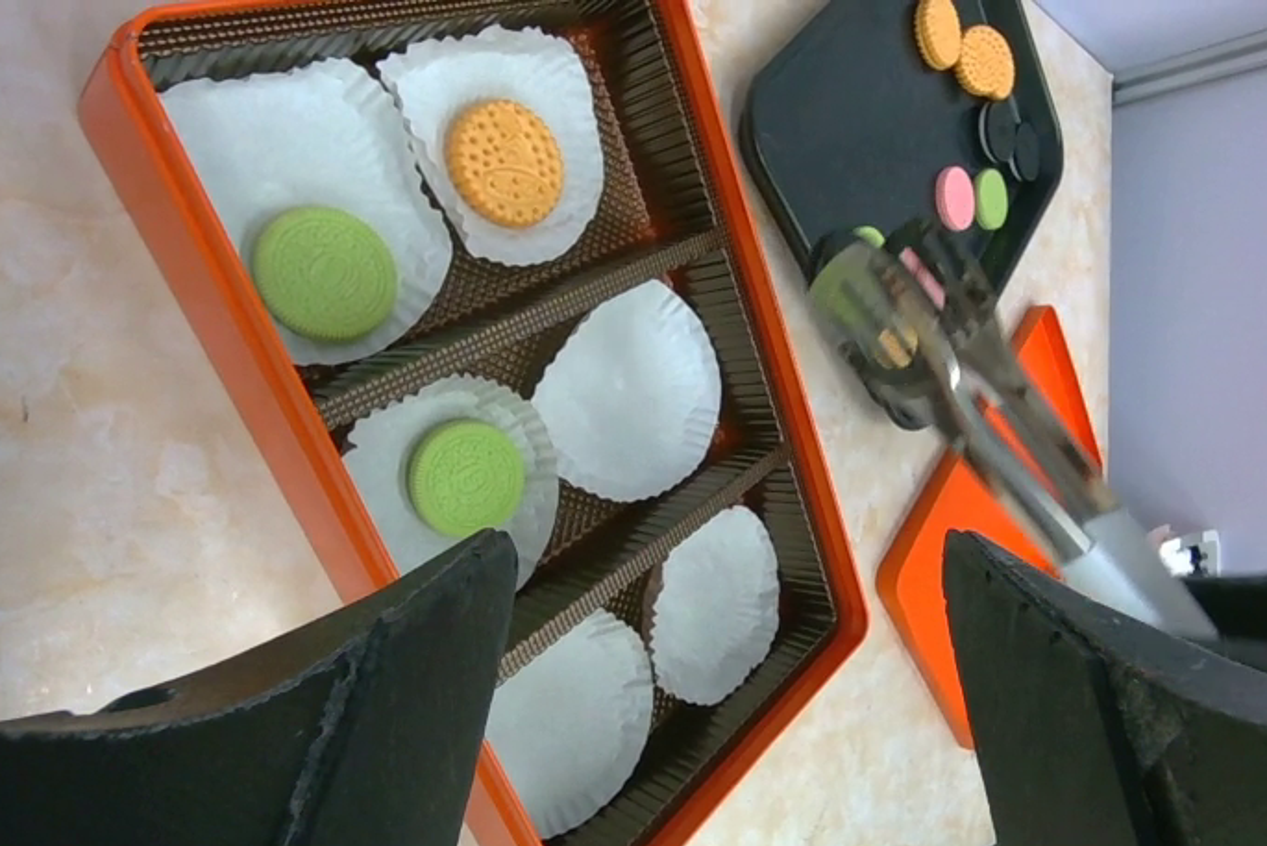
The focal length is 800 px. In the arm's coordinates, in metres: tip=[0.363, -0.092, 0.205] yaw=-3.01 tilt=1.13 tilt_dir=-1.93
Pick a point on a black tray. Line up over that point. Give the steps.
Black tray: at (857, 121)
Spot straight below the gripper: (349, 520)
Error right in the picture ≈ 0.292 m
Error up in the picture ≈ 0.240 m
Picture right, in the arm's axes = (cos(yaw), sin(yaw)) = (cos(-3.01), sin(-3.01)) = (-0.991, -0.131)
Picture up, in the arm's axes = (-sin(yaw), cos(yaw)) = (0.131, -0.991)
Move = error right × picture right + error up × picture up = 0.292 × (-0.991, -0.131) + 0.240 × (0.131, -0.991) = (-0.258, -0.276) m
Goal = tip + move = (0.363, -0.092) + (-0.258, -0.276) = (0.105, -0.368) m
Length of the move = √((-0.258)² + (-0.276)²) = 0.378 m
Lined up to begin with (within 0.02 m)? 0.378 ≥ 0.02, so no
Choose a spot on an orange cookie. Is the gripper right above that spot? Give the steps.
Orange cookie: at (502, 149)
Spot straight below the gripper: (349, 520)
Error right in the picture ≈ 0.043 m
Error up in the picture ≈ 0.141 m
Picture right, in the arm's axes = (cos(yaw), sin(yaw)) = (cos(-3.01), sin(-3.01)) = (-0.991, -0.131)
Picture up, in the arm's axes = (-sin(yaw), cos(yaw)) = (0.131, -0.991)
Move = error right × picture right + error up × picture up = 0.043 × (-0.991, -0.131) + 0.141 × (0.131, -0.991) = (-0.024, -0.145) m
Goal = tip + move = (0.363, -0.092) + (-0.024, -0.145) = (0.339, -0.237) m
Length of the move = √((-0.024)² + (-0.145)²) = 0.147 m
Lined up (within 0.02 m)? 0.147 ≥ 0.02, so no
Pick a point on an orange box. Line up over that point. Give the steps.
Orange box: at (126, 124)
Spot straight below the gripper: (349, 520)
Error right in the picture ≈ -0.076 m
Error up in the picture ≈ 0.102 m
Picture right, in the arm's axes = (cos(yaw), sin(yaw)) = (cos(-3.01), sin(-3.01)) = (-0.991, -0.131)
Picture up, in the arm's axes = (-sin(yaw), cos(yaw)) = (0.131, -0.991)
Move = error right × picture right + error up × picture up = -0.076 × (-0.991, -0.131) + 0.102 × (0.131, -0.991) = (0.089, -0.091) m
Goal = tip + move = (0.363, -0.092) + (0.089, -0.091) = (0.452, -0.183) m
Length of the move = √(0.089² + (-0.091)²) = 0.127 m
Lined up to begin with (within 0.02 m)? 0.127 ≥ 0.02, so no
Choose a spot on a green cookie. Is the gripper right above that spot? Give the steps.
Green cookie: at (322, 267)
Spot straight below the gripper: (349, 520)
Error right in the picture ≈ -0.018 m
Error up in the picture ≈ 0.083 m
Picture right, in the arm's axes = (cos(yaw), sin(yaw)) = (cos(-3.01), sin(-3.01)) = (-0.991, -0.131)
Picture up, in the arm's axes = (-sin(yaw), cos(yaw)) = (0.131, -0.991)
Move = error right × picture right + error up × picture up = -0.018 × (-0.991, -0.131) + 0.083 × (0.131, -0.991) = (0.029, -0.080) m
Goal = tip + move = (0.363, -0.092) + (0.029, -0.080) = (0.392, -0.172) m
Length of the move = √(0.029² + (-0.080)²) = 0.085 m
Lined up (within 0.02 m)? 0.085 ≥ 0.02, so no
